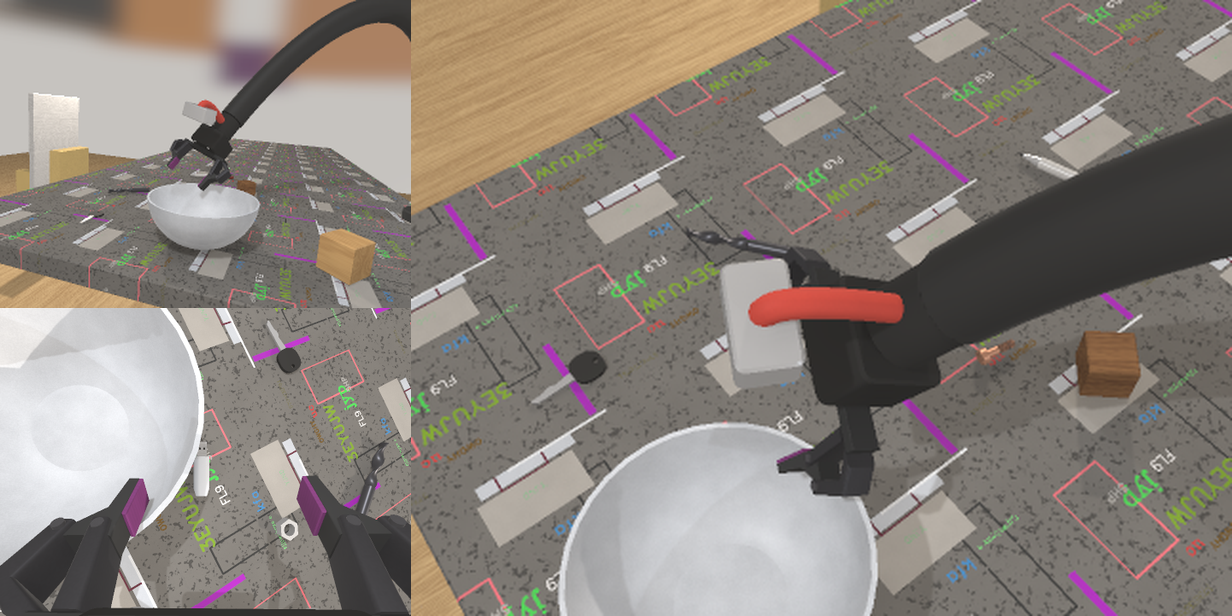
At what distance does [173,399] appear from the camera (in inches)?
5.66

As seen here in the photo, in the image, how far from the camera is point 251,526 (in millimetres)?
178

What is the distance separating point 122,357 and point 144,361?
0.018m

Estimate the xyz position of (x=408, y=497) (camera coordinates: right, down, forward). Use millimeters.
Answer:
(217, 39, 210)

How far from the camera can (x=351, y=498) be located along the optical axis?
198 mm

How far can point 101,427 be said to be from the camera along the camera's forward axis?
16.0 centimetres

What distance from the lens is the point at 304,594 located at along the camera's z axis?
181mm

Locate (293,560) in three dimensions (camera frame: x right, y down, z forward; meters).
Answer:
(0.080, 0.089, 0.182)

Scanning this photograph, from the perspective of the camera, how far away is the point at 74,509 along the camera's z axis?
0.454ft

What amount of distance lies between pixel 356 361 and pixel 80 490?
0.950ft

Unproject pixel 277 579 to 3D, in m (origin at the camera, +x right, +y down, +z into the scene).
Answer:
(0.064, 0.103, 0.178)

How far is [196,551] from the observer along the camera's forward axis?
6.61 inches

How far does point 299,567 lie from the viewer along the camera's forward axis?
0.598 feet

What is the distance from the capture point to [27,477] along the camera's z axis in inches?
5.68
